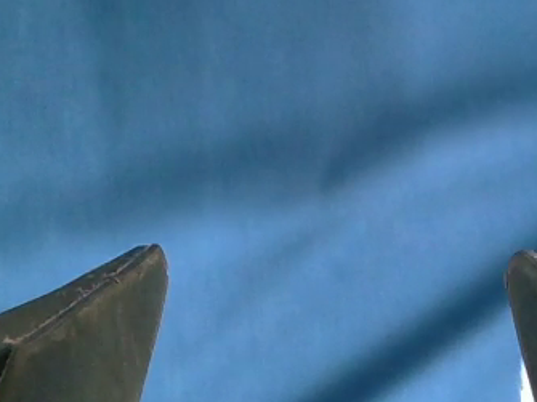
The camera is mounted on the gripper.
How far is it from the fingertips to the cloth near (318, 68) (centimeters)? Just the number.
6.6
